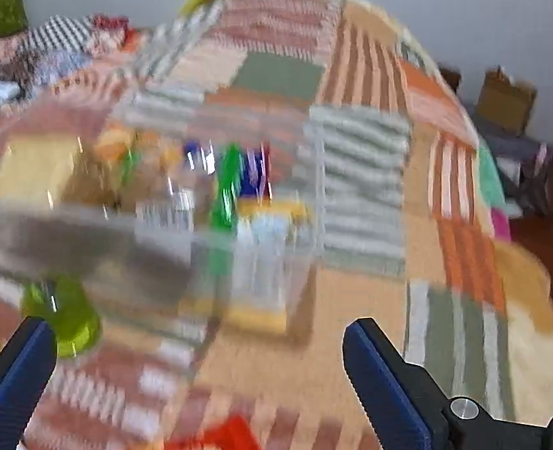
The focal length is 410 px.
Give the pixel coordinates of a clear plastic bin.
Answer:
(135,241)

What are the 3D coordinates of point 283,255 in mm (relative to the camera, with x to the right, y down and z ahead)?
(4, 15, 205)

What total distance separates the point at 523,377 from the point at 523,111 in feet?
4.32

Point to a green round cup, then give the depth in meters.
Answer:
(62,308), 0.202 meters

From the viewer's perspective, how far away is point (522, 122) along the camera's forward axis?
1.27m

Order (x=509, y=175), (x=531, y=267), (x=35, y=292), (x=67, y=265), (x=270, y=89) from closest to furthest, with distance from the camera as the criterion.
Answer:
1. (x=35, y=292)
2. (x=67, y=265)
3. (x=531, y=267)
4. (x=270, y=89)
5. (x=509, y=175)

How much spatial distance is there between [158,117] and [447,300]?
1.118ft

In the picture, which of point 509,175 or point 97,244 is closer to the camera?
point 97,244

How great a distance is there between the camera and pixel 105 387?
0.20m

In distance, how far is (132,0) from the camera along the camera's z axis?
1467 mm

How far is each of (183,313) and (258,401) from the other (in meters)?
0.08

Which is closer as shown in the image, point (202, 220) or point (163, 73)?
point (202, 220)

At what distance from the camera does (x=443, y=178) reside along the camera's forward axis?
45.6 centimetres

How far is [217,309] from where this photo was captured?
0.822 ft

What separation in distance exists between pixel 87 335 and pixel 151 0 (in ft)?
5.40

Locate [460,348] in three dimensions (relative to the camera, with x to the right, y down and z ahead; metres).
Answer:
(0.131, 0.083, 0.257)

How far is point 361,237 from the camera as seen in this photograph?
1.076ft

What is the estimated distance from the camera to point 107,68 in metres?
0.56

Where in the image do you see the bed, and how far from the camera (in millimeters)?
[461, 296], 292 millimeters

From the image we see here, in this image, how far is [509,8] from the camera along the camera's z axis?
128.8 cm
